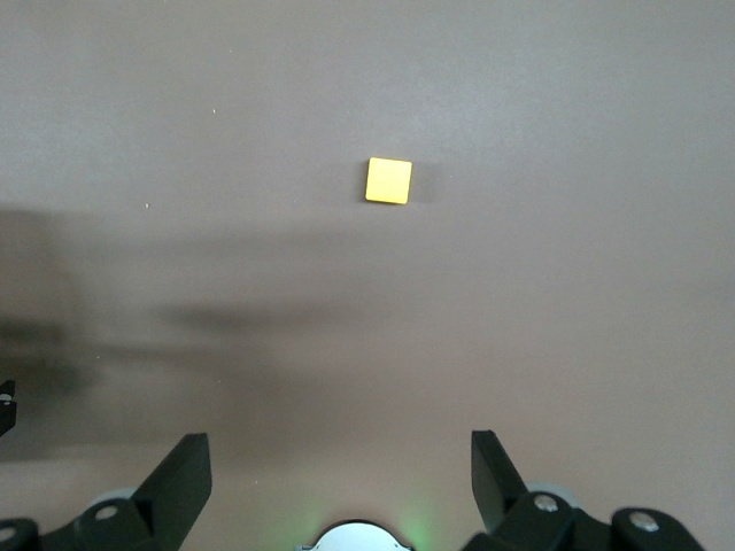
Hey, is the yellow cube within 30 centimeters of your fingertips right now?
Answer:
No
